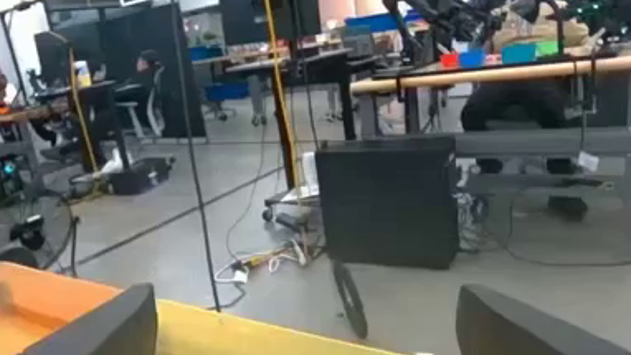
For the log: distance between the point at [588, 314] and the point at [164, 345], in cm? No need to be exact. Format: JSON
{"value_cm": 205}

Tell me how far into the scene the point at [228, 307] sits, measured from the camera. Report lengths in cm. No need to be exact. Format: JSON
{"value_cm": 241}

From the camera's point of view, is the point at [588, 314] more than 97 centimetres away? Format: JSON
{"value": true}

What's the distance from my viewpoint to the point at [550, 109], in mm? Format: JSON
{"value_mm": 2747}

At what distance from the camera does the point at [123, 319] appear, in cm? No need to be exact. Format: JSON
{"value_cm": 8}

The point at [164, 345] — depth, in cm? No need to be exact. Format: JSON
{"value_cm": 43}

